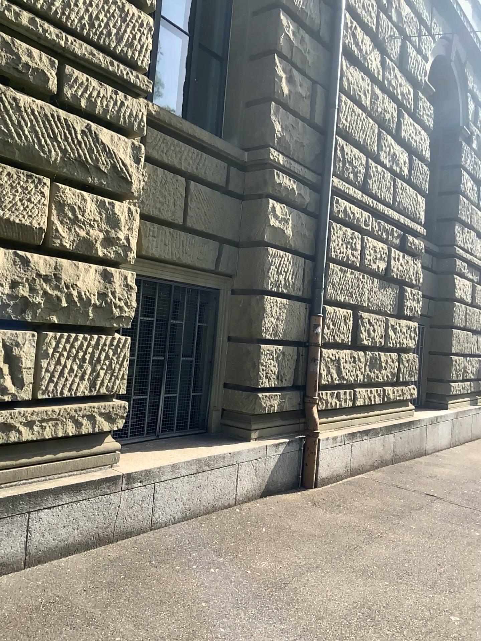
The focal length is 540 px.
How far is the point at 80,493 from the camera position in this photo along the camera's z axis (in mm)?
3664

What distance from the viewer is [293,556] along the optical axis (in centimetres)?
392

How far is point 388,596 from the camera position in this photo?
11.5 feet

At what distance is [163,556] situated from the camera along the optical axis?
3695 mm

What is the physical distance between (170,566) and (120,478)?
0.72 metres

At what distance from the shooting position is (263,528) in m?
4.41

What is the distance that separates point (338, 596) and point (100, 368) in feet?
7.34

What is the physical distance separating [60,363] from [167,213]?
188 centimetres

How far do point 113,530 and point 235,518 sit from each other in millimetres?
1157

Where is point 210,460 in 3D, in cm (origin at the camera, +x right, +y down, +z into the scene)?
(-26, 131, 475)

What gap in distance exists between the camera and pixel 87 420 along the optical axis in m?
3.87

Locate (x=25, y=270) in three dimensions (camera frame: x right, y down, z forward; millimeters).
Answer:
(-1374, -276, 3428)

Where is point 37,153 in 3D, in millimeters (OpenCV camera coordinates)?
(-1312, -1045, 3477)

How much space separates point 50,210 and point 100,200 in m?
0.43

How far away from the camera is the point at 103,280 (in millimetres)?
3928

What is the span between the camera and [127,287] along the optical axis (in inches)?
162

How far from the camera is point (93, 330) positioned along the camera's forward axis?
3879 mm
